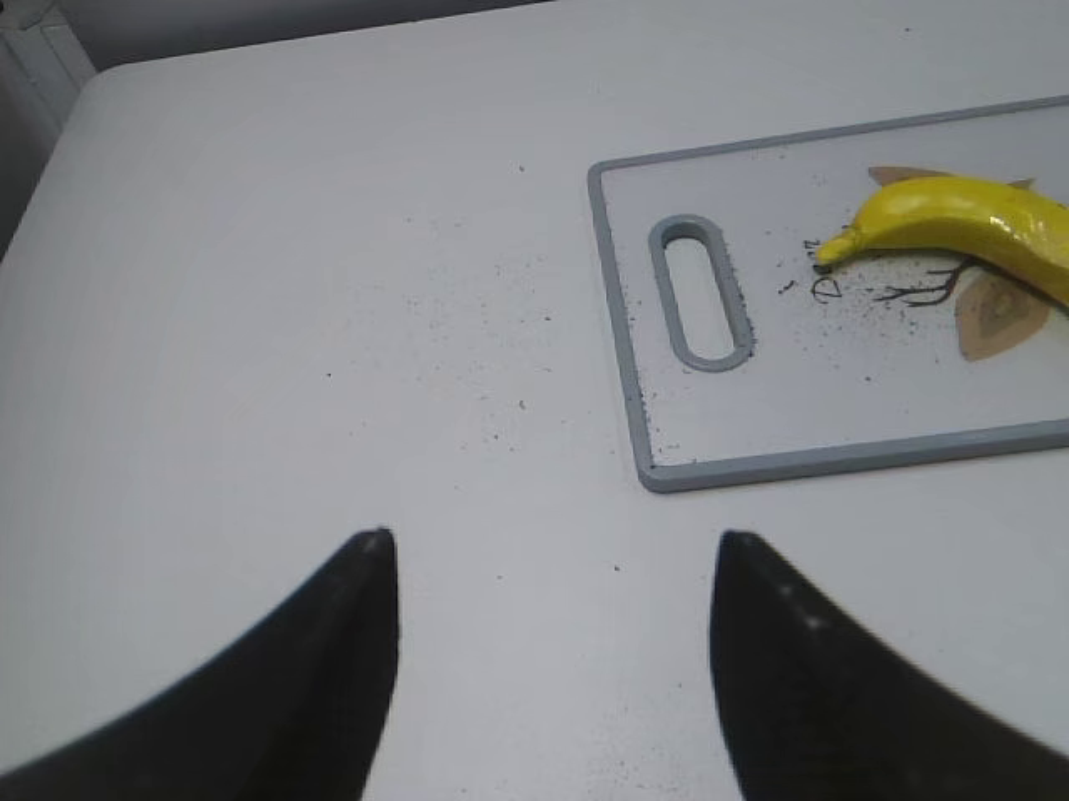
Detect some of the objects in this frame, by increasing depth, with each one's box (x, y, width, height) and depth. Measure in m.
1. white cutting board: [590, 98, 479, 393], 0.387 m
2. yellow banana: [817, 177, 252, 128], 0.394 m

